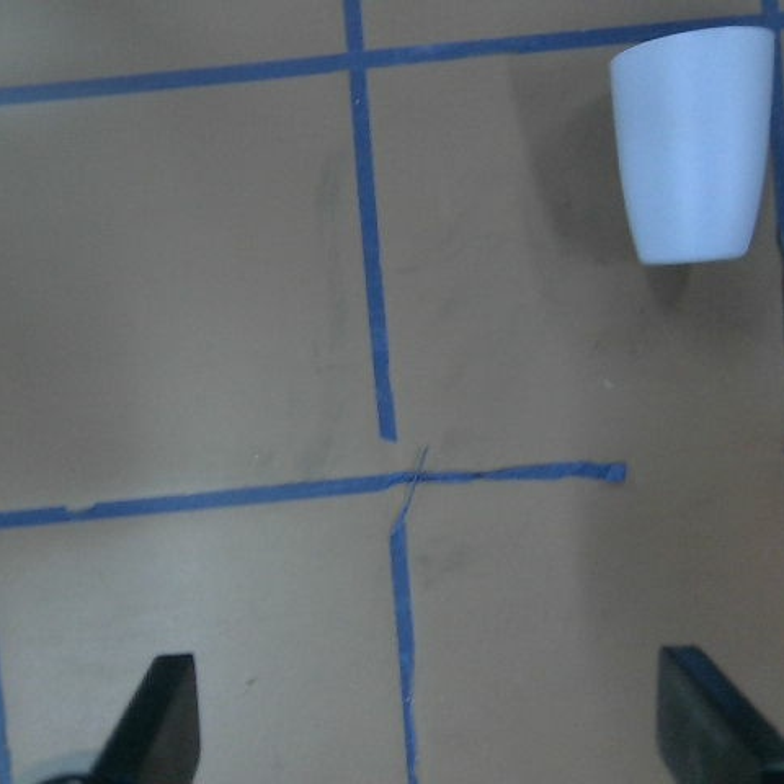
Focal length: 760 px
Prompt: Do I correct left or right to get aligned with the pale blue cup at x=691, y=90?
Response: Right, as far as I can tell.

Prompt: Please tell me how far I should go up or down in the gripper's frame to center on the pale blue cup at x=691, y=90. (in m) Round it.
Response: The gripper should go 0.18 meters up.

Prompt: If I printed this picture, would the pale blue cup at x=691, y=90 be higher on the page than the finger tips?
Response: Yes.

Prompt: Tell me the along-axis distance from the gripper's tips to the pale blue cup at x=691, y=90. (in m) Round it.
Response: I'd say 0.22 meters.

